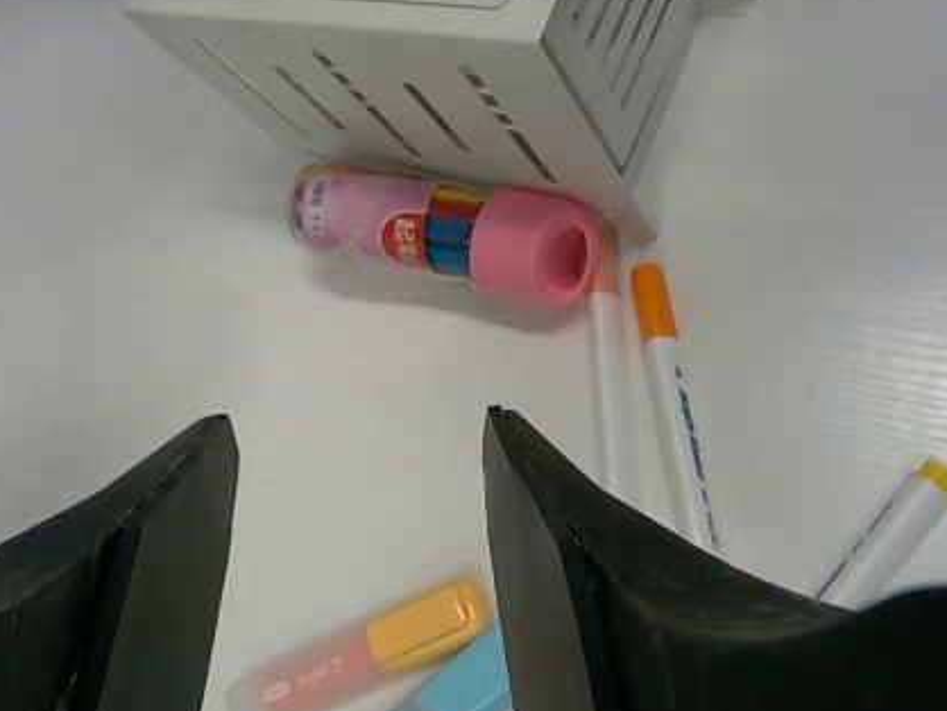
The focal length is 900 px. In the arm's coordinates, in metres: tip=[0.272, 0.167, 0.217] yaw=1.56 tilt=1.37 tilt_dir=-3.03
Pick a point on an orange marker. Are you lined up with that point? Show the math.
Orange marker: at (427, 628)
Where the gripper would land if lowered vertically: (671, 592)
Gap right in the image ≈ -0.086 m
Gap up in the image ≈ -0.007 m
Image right, in the arm's axes = (cos(yaw), sin(yaw)) = (cos(1.56), sin(1.56)) = (0.011, 1.000)
Image up, in the arm's axes = (-sin(yaw), cos(yaw)) = (-1.000, 0.011)
Move = gap right * image right + gap up * image up = -0.086 * (0.011, 1.000) + (-0.007) * (-1.000, 0.011) = (0.006, -0.086) m
Goal = tip + move = (0.272, 0.167) + (0.006, -0.086) = (0.278, 0.081) m
Length of the move = sqrt(0.006^2 + (-0.086)^2) = 0.086 m
Lined up (within 0.02 m)? 0.086 >= 0.02, so no
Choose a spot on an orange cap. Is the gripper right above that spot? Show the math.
Orange cap: at (649, 281)
Where the gripper would land if lowered vertically: (671, 592)
Gap right in the image ≈ 0.011 m (as if seen from straight overhead; perspective puts the point's pixel left of the landing spot)
Gap up in the image ≈ 0.108 m
Image right, in the arm's axes = (cos(yaw), sin(yaw)) = (cos(1.56), sin(1.56)) = (0.011, 1.000)
Image up, in the arm's axes = (-sin(yaw), cos(yaw)) = (-1.000, 0.011)
Move = gap right * image right + gap up * image up = 0.011 * (0.011, 1.000) + 0.108 * (-1.000, 0.011) = (-0.108, 0.012) m
Goal = tip + move = (0.272, 0.167) + (-0.108, 0.012) = (0.164, 0.179) m
Length of the move = sqrt((-0.108)^2 + 0.012^2) = 0.109 m
Lined up (within 0.02 m)? 0.109 >= 0.02, so no
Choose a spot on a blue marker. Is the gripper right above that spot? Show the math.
Blue marker: at (467, 694)
Where the gripper would land if lowered vertically: (671, 592)
Gap right in the image ≈ -0.071 m
Gap up in the image ≈ -0.030 m
Image right, in the arm's axes = (cos(yaw), sin(yaw)) = (cos(1.56), sin(1.56)) = (0.011, 1.000)
Image up, in the arm's axes = (-sin(yaw), cos(yaw)) = (-1.000, 0.011)
Move = gap right * image right + gap up * image up = -0.071 * (0.011, 1.000) + (-0.030) * (-1.000, 0.011) = (0.029, -0.071) m
Goal = tip + move = (0.272, 0.167) + (0.029, -0.071) = (0.301, 0.096) m
Length of the move = sqrt(0.029^2 + (-0.071)^2) = 0.077 m
Lined up (within 0.02 m)? 0.077 >= 0.02, so no
